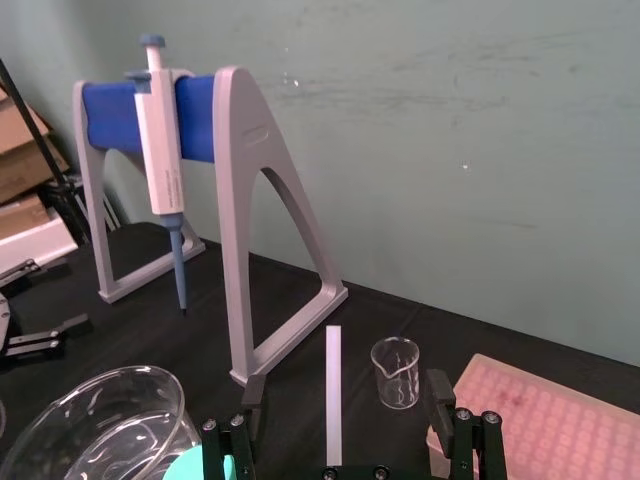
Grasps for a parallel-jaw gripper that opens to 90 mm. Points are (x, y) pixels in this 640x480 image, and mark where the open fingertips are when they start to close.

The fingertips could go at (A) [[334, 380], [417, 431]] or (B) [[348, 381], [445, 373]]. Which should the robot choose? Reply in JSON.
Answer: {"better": "B", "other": "slips"}

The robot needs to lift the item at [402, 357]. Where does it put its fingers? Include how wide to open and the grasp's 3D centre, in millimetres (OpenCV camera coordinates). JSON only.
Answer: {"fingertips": [[361, 379], [432, 376]], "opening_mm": 60, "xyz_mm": [63, 114, 338]}

